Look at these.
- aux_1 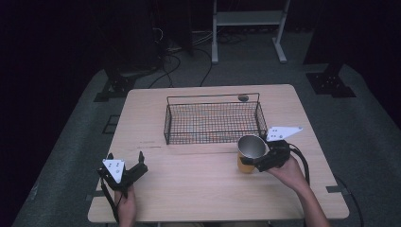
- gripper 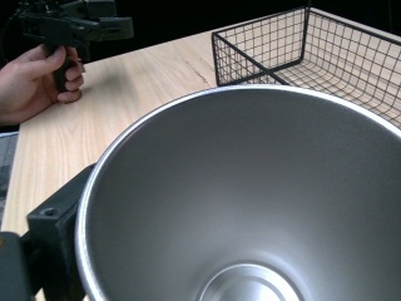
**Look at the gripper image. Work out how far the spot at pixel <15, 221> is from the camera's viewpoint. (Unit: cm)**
25.9 cm, roughly.

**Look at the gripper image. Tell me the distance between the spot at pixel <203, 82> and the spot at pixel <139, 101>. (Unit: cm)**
Around 9.8 cm.

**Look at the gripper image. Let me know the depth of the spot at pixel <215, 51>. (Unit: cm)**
Depth: 35.6 cm.

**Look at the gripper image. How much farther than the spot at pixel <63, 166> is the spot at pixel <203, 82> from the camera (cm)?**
About 9.9 cm further away.

